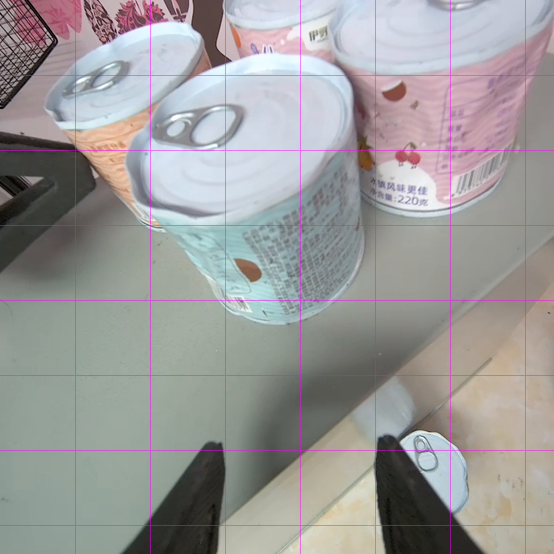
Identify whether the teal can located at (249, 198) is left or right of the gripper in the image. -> left
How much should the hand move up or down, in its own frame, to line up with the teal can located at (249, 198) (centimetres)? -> up: 6.5
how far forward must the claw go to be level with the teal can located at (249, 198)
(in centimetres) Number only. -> 2.2
